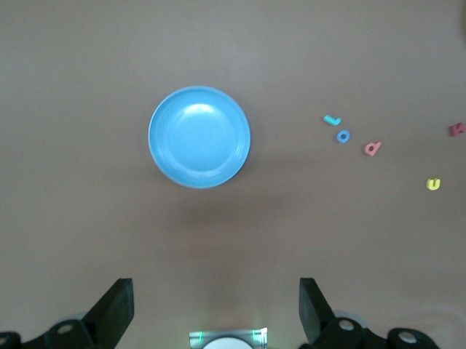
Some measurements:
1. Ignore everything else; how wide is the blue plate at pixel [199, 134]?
Around 197 mm, I'd say.
